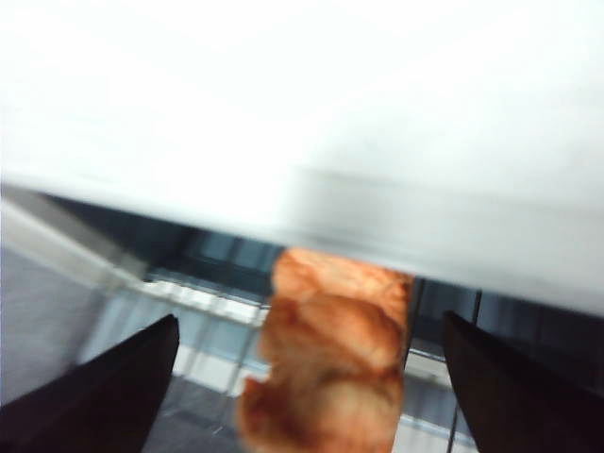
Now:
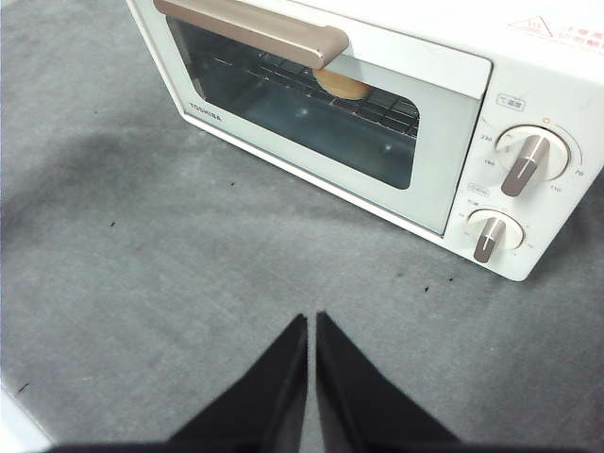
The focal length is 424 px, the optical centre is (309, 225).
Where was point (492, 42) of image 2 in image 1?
out of view
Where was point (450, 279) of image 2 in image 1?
out of view
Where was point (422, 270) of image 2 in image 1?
out of view
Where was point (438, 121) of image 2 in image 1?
out of view
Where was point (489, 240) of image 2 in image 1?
out of view
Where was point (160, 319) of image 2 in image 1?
out of view
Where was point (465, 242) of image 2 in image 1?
out of view
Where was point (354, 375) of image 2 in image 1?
on the gripper
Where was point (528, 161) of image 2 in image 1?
out of view
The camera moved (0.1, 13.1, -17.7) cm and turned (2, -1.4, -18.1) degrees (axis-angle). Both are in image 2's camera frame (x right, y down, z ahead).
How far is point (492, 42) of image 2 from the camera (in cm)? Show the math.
Match in image 1: out of view, so can't triangulate
Depth by eye ~ 20.3 cm
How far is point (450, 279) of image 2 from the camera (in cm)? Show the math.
Match in image 1: out of view, so can't triangulate
Depth by eye ~ 35.9 cm
